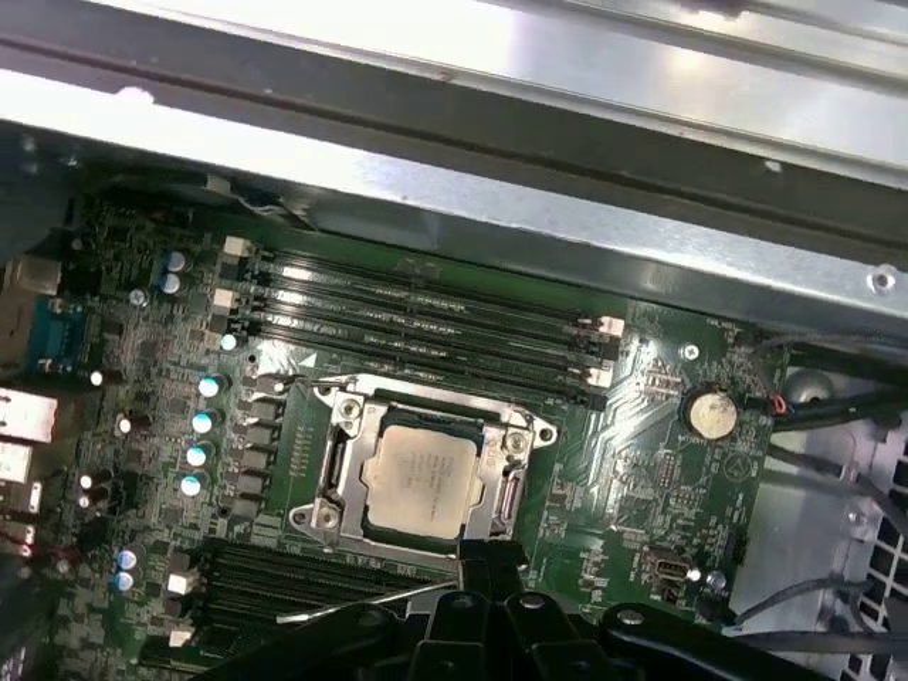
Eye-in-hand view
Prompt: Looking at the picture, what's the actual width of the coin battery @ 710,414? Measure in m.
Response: It's about 0.022 meters across.

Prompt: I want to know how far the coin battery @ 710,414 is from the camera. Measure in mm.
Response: Depth: 236 millimeters.

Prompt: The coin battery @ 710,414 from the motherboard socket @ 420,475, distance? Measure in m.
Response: approx 0.124 meters

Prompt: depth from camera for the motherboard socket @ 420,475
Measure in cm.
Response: Its depth is about 23.2 centimeters.

